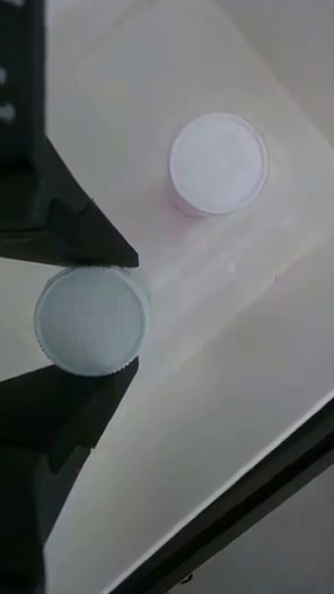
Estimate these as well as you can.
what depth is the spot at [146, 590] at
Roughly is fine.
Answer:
About 17 cm
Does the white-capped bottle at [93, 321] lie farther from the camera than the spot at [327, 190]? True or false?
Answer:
False
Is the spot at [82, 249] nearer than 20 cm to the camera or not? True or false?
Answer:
True
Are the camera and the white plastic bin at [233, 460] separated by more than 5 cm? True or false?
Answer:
True
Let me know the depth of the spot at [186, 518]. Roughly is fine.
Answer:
About 9 cm
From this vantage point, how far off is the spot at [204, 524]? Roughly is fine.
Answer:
About 17 cm
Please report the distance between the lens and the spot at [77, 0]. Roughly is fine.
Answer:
About 12 cm
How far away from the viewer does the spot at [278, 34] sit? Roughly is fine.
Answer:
About 13 cm
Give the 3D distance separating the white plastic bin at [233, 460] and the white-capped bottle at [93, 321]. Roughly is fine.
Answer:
About 5 cm
